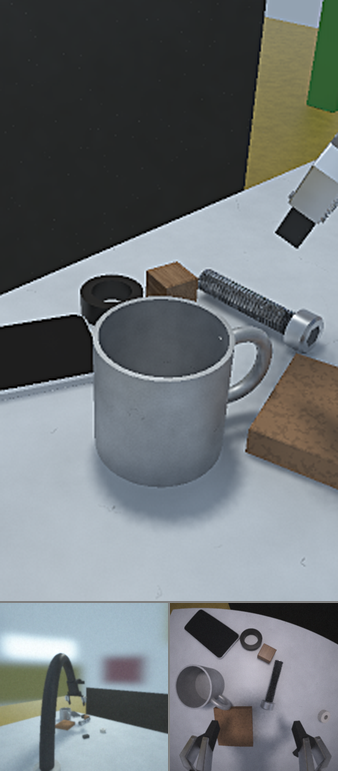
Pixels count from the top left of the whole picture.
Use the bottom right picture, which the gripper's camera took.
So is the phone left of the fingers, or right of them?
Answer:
left
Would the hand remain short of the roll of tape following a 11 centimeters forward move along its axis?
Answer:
Yes.
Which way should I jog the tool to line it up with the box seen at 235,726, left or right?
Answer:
left
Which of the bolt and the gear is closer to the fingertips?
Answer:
bolt
